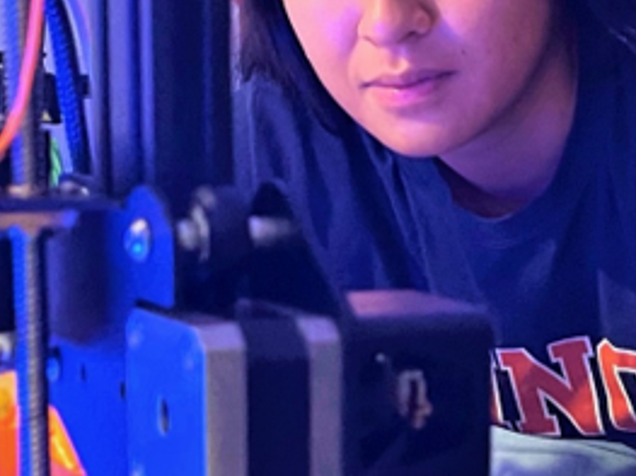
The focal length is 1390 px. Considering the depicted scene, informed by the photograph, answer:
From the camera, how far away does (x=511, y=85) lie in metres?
1.00

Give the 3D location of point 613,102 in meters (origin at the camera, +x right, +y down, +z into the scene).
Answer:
(0.21, -0.10, 1.00)

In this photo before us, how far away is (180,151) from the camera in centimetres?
45

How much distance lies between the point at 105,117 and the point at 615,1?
0.59 meters

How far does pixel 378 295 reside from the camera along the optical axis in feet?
1.49

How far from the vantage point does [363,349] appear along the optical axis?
41 cm

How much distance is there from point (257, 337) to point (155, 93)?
0.11 m

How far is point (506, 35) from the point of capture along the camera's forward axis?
3.15 feet

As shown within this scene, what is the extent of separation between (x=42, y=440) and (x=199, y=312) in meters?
0.08

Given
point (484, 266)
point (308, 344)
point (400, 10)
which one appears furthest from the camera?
point (484, 266)

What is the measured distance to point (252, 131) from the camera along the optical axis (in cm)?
117

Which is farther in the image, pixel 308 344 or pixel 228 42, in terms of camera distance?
pixel 228 42

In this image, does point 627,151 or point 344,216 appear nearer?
point 627,151

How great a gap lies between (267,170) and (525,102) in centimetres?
24

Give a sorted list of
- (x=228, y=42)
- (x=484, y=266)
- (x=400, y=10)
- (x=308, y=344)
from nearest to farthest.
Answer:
(x=308, y=344), (x=228, y=42), (x=400, y=10), (x=484, y=266)

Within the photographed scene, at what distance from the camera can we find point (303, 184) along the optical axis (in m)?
1.19

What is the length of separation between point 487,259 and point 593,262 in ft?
0.28

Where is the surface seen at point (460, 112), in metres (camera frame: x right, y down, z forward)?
(0.10, -0.09, 0.98)

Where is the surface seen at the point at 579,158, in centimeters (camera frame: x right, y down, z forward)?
(19, -6, 102)

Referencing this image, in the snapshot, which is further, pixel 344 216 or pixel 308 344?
pixel 344 216

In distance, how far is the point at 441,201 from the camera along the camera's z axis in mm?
1108

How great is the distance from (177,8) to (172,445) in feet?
0.47

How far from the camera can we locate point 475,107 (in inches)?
38.7
